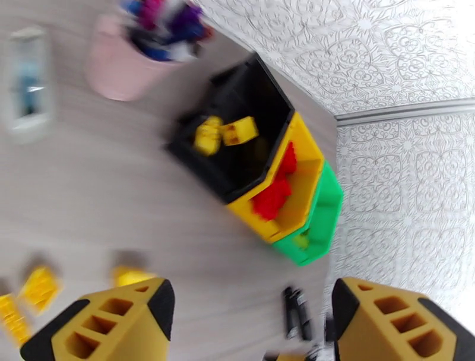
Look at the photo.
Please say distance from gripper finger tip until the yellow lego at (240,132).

Roughly 292 mm

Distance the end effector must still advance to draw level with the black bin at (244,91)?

Roughly 346 mm

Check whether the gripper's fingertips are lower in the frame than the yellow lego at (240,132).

Yes

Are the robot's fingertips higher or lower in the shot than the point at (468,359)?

Higher

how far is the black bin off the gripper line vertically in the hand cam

Up by 27 mm

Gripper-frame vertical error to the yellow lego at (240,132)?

Down by 25 mm

